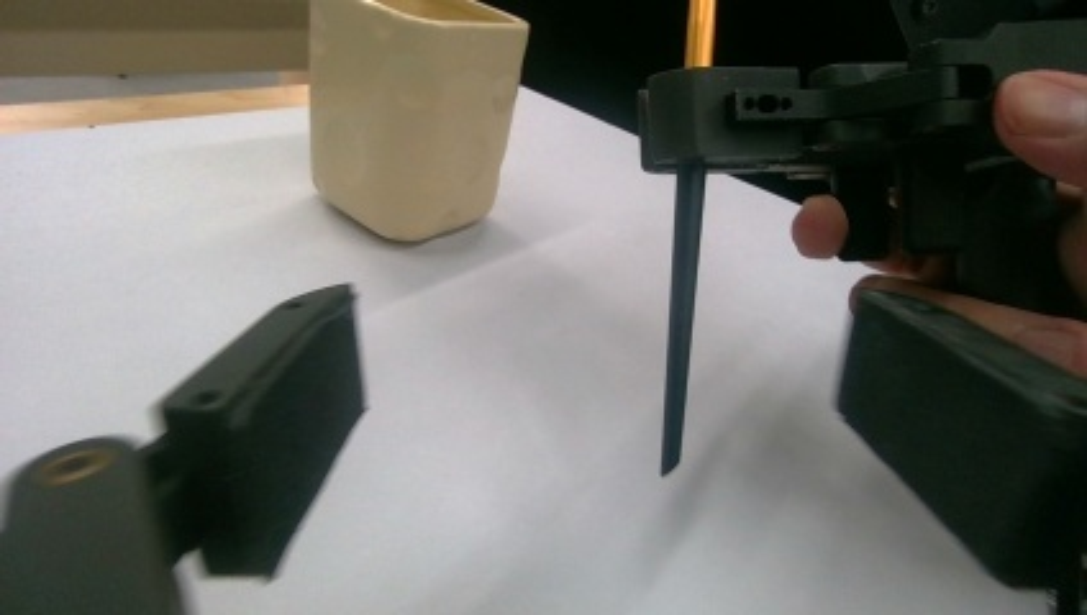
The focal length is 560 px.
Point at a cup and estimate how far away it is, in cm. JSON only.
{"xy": [414, 57], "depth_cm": 23.2}
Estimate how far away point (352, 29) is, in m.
0.238
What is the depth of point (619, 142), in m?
0.502
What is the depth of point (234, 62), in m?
1.427
